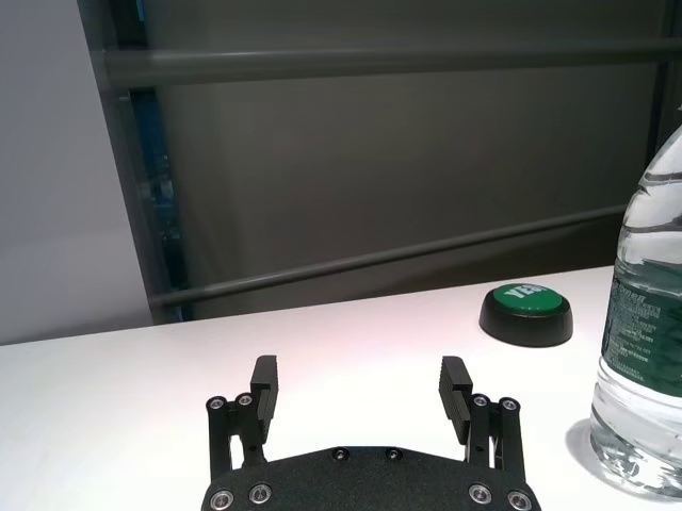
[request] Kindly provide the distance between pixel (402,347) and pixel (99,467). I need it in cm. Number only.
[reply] 26.7
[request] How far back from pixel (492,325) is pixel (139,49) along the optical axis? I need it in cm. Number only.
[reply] 27.7
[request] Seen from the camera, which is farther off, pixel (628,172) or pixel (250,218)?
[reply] pixel (628,172)
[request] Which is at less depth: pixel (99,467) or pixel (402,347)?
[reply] pixel (99,467)
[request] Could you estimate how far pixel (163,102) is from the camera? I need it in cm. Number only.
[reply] 73.1
